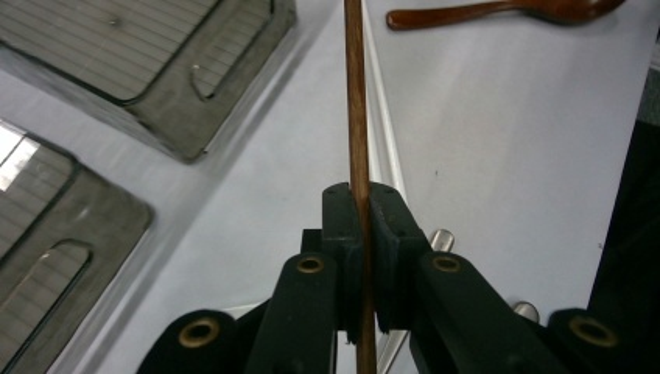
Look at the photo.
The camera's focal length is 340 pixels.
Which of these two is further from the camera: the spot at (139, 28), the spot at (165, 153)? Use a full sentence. Between the spot at (139, 28) and the spot at (165, 153), the more distant from the lens is the spot at (139, 28).
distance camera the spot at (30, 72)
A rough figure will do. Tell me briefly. The depth of the spot at (30, 72) is 0.21 m.
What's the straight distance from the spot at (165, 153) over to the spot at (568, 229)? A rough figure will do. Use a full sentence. A string stretched from the spot at (165, 153) to the spot at (568, 229) would measure 0.27 m.
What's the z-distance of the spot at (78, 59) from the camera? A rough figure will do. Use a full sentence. Seen from the camera, the spot at (78, 59) lies at a depth of 0.26 m.
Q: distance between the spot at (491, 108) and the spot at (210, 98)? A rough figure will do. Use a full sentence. From the spot at (491, 108) to the spot at (210, 98) it is 0.19 m.
